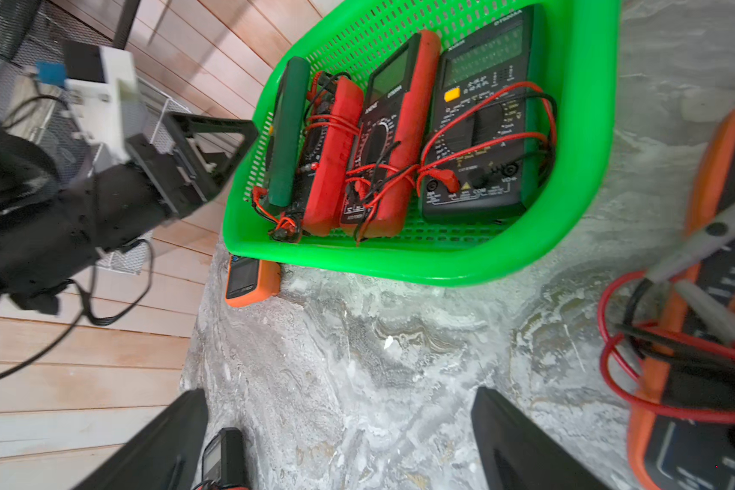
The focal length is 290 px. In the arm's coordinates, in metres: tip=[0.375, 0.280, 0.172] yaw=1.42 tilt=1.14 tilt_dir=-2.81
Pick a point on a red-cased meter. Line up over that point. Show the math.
Red-cased meter: pixel (330, 159)
Where the gripper would land: (507, 405)
Error right in the image ≈ -0.106 m
Error up in the image ≈ 0.222 m
Image right, in the arm's axes = (cos(yaw), sin(yaw)) = (cos(1.42), sin(1.42)) = (0.150, 0.989)
Image up, in the arm's axes = (-sin(yaw), cos(yaw)) = (-0.989, 0.150)
Move = error right * image right + error up * image up = -0.106 * (0.150, 0.989) + 0.222 * (-0.989, 0.150) = (-0.235, -0.072) m
Goal = tip + move = (0.375, 0.280) + (-0.235, -0.072) = (0.140, 0.208) m
Distance to move = sqrt((-0.235)^2 + (-0.072)^2) = 0.246 m
Lined up before moving (within 0.02 m)? 0.246 >= 0.02, so no
